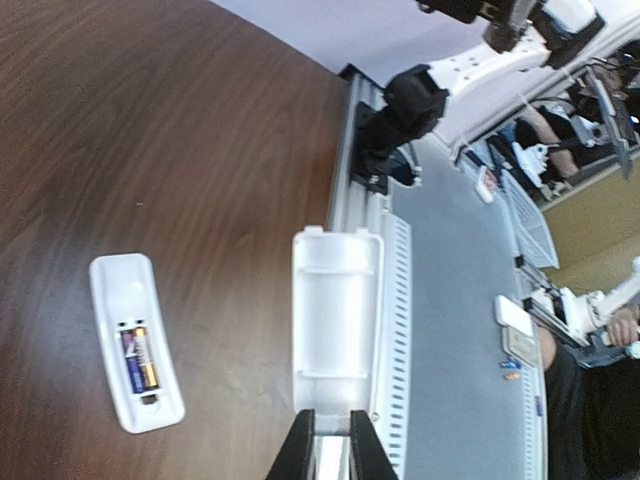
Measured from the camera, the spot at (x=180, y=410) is 206mm away.
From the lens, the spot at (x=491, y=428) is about 424mm away.
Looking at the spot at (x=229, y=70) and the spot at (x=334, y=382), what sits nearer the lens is the spot at (x=334, y=382).
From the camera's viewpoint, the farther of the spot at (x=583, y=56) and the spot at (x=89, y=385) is the spot at (x=583, y=56).
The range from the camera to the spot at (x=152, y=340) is 212mm.
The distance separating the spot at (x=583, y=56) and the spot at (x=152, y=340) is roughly 805mm.
